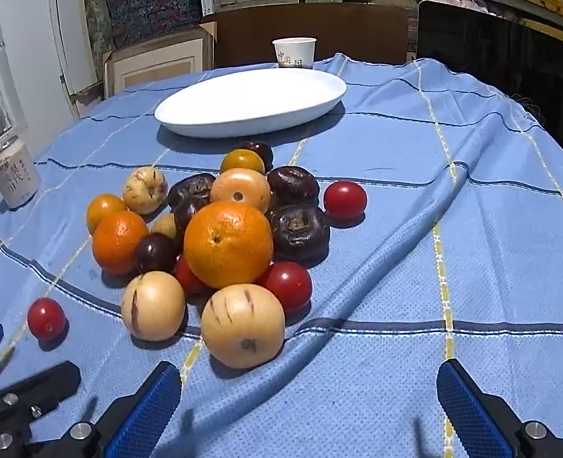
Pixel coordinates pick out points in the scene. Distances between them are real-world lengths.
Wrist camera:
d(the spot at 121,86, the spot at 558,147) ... 174.9 cm
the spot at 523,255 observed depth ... 19.0 cm
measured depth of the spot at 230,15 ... 120.3 cm
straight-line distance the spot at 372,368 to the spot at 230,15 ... 151.6 cm
